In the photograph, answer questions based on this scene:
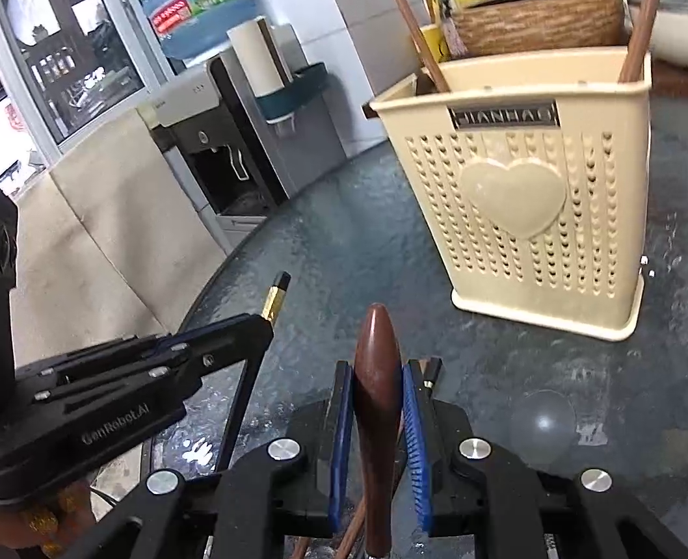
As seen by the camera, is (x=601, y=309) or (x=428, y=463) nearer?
(x=428, y=463)

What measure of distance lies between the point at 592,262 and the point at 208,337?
7.55 inches

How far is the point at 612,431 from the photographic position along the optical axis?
0.540 feet

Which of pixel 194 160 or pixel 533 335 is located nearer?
pixel 533 335

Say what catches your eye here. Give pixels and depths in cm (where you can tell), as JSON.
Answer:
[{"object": "black chopstick", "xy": [276, 295]}, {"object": "holder", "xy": [532, 194], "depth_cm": 17.5}]

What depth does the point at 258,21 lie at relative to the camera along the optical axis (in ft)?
2.238

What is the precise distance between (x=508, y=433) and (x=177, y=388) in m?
0.170

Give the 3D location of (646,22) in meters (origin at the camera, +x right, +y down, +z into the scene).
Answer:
(0.142, -0.124, 0.120)

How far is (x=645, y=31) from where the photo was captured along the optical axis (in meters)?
0.122

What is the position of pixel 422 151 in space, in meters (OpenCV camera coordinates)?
(0.041, -0.068, 0.203)

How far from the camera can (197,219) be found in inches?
44.45

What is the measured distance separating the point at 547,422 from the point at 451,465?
0.487ft

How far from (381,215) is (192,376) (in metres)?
0.330

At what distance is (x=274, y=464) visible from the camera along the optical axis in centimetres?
7.7

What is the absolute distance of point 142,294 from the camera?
1024 mm

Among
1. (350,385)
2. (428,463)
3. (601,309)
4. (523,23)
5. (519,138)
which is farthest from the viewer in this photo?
(523,23)

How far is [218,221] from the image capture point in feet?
3.815

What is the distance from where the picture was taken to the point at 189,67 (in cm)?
85.9
